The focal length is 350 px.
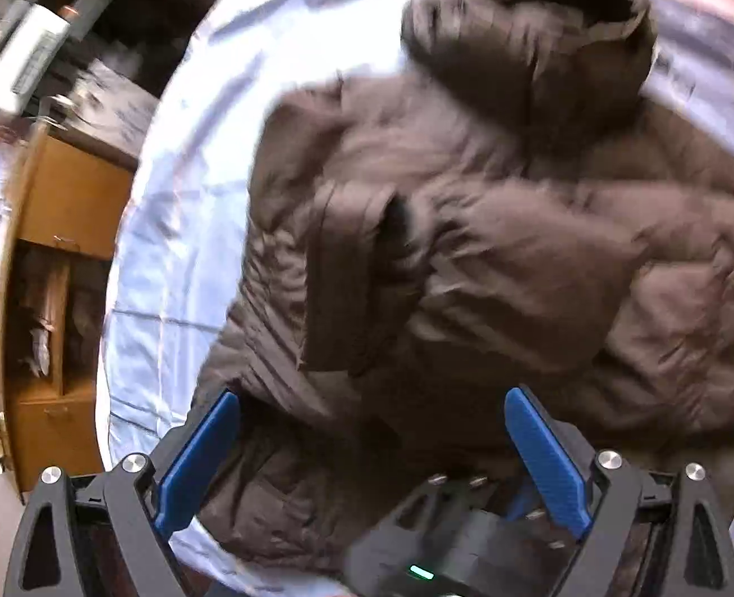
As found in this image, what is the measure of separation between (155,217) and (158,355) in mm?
193

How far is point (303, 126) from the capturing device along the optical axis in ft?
0.69

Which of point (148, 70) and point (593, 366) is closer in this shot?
point (593, 366)

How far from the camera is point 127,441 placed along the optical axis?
15.89 inches

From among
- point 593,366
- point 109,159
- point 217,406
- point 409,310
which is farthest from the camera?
point 109,159

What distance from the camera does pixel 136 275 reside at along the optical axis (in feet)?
1.39

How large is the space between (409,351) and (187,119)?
473mm

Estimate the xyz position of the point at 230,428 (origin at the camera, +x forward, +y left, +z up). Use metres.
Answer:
(0.102, 0.045, -0.043)

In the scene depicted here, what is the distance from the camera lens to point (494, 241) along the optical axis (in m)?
0.14

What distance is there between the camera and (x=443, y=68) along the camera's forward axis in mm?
239

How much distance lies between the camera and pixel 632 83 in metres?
0.19

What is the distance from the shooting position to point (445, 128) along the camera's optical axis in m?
0.24

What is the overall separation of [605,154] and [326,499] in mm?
364

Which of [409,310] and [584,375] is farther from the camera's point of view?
[584,375]

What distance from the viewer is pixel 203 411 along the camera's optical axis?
93 millimetres

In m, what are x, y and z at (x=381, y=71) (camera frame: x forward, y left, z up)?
(0.328, -0.015, 0.255)

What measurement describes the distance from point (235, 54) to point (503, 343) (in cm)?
53.3
